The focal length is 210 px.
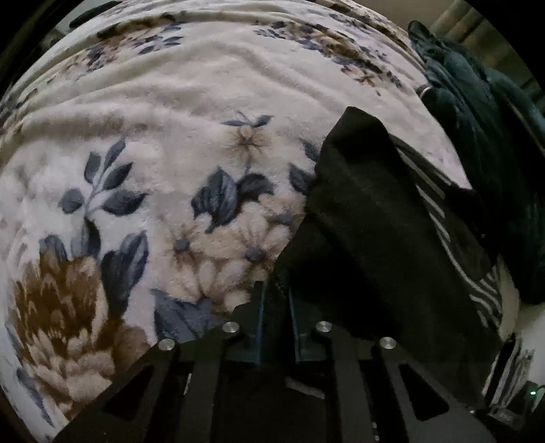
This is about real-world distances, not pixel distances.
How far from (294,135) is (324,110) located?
0.181 ft

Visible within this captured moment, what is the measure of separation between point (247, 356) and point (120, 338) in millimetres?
96

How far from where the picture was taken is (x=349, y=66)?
223 millimetres

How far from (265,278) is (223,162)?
0.083m

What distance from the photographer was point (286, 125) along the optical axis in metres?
0.161

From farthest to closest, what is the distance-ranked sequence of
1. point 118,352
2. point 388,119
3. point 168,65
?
point 388,119 > point 168,65 > point 118,352

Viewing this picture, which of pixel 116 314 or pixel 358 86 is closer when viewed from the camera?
pixel 116 314

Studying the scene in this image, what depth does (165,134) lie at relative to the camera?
128mm

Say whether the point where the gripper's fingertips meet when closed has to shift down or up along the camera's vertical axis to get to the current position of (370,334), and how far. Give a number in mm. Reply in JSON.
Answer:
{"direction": "down", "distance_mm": 32}

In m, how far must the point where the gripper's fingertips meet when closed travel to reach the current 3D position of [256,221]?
0.042

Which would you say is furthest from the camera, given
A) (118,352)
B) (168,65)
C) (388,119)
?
(388,119)

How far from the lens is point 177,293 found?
110 mm

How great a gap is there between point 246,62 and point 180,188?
162 mm

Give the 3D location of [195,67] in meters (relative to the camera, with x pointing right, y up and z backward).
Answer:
(-0.080, 0.163, -0.150)

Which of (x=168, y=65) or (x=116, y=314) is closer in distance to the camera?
(x=116, y=314)

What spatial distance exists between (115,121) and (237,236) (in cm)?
14.2

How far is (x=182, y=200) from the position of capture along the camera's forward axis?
123 millimetres

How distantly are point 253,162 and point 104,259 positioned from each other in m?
0.123

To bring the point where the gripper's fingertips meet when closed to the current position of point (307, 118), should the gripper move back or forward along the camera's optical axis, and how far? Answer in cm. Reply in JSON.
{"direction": "forward", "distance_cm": 3.9}

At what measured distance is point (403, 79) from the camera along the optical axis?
0.255m

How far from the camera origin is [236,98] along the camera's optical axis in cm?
15.4

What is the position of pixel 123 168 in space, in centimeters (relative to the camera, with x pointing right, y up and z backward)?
(-10.6, 4.3, -11.4)

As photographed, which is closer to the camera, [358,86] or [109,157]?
[109,157]

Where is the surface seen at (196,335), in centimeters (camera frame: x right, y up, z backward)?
(-4.7, -6.2, -10.7)

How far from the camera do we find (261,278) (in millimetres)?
126

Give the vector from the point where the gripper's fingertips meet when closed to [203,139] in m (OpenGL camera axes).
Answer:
(-0.052, 0.101, -0.006)

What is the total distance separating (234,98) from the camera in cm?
15.3
